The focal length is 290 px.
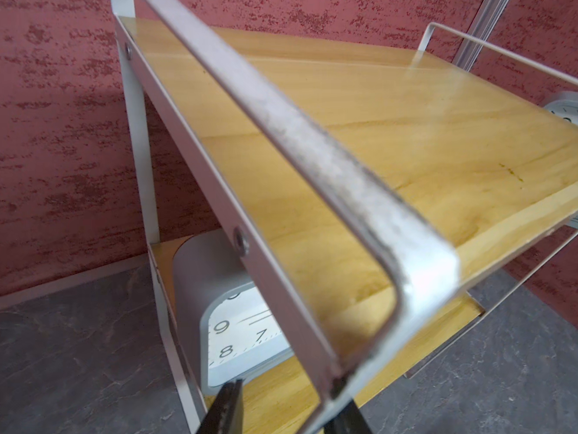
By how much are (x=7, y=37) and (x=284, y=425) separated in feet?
1.208

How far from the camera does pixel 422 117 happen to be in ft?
0.550

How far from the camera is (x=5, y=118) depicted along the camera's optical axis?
0.277m

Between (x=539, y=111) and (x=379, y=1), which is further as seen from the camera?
(x=379, y=1)

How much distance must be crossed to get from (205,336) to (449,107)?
195 millimetres

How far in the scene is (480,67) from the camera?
67.5cm

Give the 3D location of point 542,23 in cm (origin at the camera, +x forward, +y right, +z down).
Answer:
(58.3, 48.4, -34.4)

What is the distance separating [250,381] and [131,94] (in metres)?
0.197

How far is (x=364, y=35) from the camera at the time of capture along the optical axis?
0.483 meters

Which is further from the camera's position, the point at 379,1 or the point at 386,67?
the point at 379,1

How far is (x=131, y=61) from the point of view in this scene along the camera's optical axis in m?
0.154

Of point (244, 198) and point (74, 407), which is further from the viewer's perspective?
point (74, 407)

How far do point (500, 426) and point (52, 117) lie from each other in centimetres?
65.2

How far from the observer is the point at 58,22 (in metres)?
0.260

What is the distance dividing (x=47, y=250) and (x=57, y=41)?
9.87 inches

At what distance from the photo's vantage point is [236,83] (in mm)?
66

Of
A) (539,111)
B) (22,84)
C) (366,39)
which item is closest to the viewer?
(539,111)

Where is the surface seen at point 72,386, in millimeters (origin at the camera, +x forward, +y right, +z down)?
(311, -240, 176)

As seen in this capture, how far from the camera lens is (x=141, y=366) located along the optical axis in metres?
0.341

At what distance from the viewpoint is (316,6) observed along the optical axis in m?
0.399

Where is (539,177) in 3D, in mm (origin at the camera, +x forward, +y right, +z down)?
(146, 121, -17)

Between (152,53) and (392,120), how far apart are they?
120 millimetres

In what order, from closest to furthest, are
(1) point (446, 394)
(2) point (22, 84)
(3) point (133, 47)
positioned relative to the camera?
(3) point (133, 47) → (2) point (22, 84) → (1) point (446, 394)
